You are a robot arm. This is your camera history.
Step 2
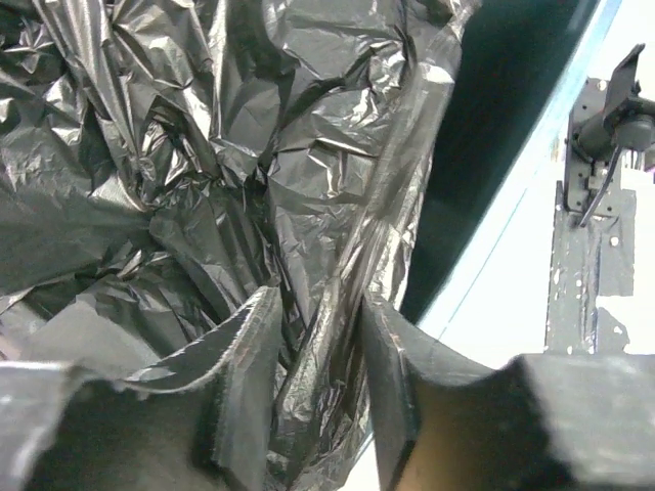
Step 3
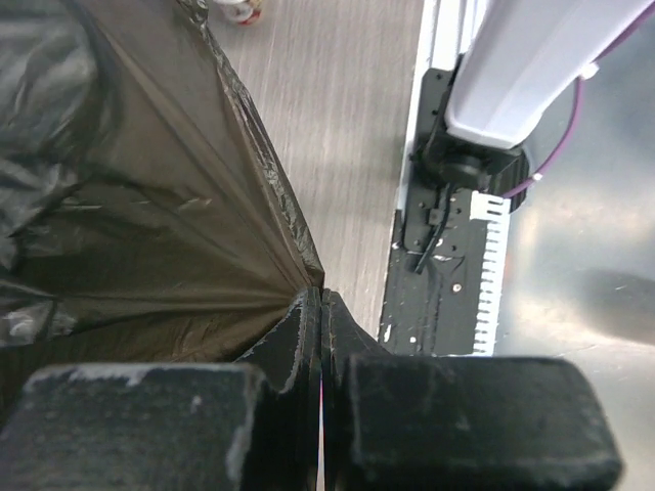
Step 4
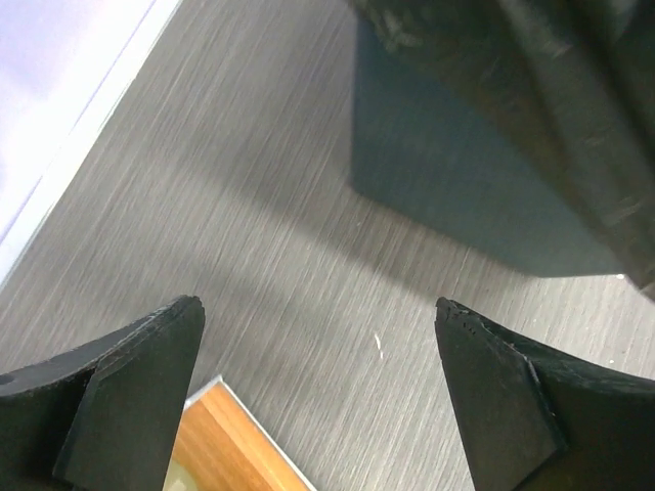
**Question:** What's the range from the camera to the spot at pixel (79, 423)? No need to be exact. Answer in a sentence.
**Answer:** Its depth is about 63 millimetres.

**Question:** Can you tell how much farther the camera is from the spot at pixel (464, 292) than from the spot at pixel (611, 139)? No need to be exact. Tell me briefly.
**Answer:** Estimated 262 millimetres.

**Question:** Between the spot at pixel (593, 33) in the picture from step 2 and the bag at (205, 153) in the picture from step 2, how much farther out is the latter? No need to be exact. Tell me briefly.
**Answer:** 64 millimetres more distance.

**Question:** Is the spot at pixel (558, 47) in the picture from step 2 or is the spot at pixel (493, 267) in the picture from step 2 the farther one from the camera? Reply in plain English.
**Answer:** The spot at pixel (493, 267) in the picture from step 2, by depth.

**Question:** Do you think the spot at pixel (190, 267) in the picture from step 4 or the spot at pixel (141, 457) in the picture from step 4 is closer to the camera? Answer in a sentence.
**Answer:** The spot at pixel (141, 457) in the picture from step 4 is the nearer one.

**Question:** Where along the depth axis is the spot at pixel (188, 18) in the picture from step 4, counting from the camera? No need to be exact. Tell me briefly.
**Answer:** About 409 millimetres.

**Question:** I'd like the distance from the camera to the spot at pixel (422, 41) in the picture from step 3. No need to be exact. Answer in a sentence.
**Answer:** It's 438 millimetres away.

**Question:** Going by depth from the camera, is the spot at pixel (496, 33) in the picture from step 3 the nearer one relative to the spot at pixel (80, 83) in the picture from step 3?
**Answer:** yes

